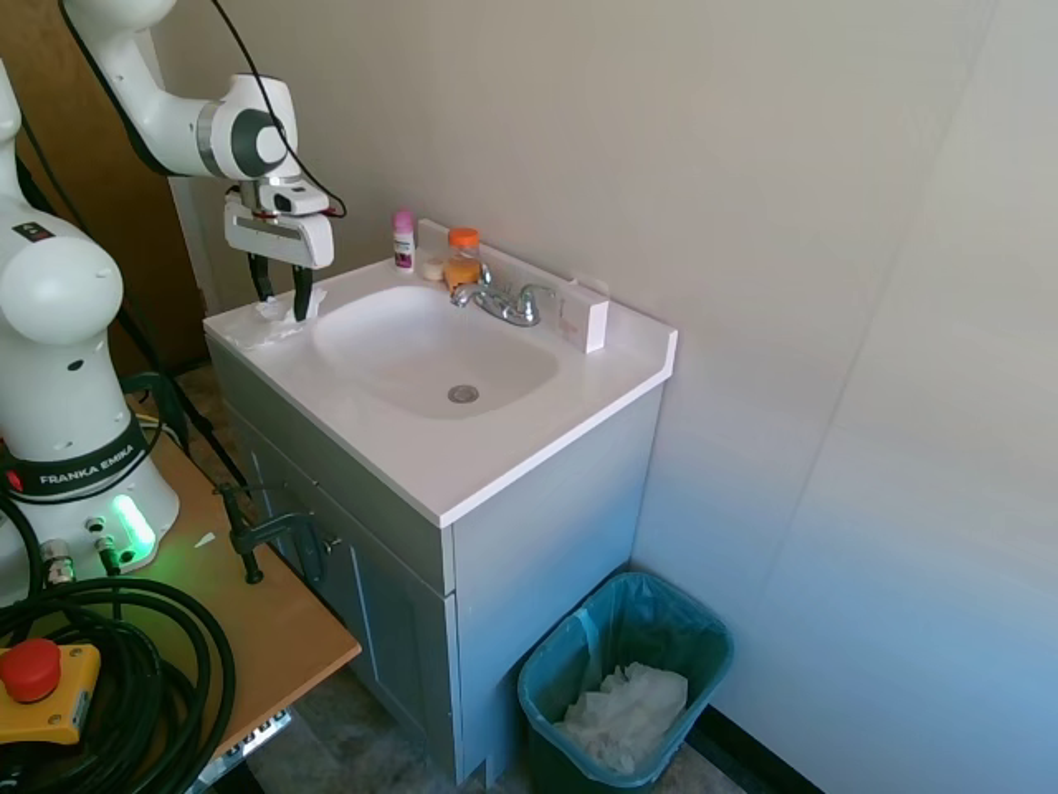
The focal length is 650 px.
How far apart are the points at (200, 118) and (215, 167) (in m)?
0.059
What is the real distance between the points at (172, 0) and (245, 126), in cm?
16.7
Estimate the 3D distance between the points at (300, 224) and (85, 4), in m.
0.338
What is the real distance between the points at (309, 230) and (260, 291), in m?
0.184
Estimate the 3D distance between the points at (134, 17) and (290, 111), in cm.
27.1
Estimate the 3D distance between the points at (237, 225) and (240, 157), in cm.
21.1
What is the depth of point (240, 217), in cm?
100.4
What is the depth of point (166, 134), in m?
0.819
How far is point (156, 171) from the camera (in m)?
0.862
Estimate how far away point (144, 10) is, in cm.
64.8
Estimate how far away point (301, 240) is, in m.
0.952
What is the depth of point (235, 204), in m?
0.995
